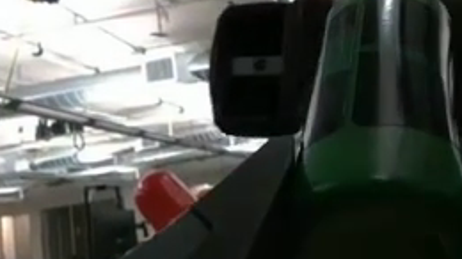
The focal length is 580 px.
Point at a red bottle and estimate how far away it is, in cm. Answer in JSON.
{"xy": [162, 196], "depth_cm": 66.8}
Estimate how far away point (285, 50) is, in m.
0.286
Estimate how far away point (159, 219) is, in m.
0.658
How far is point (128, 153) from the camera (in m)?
5.584
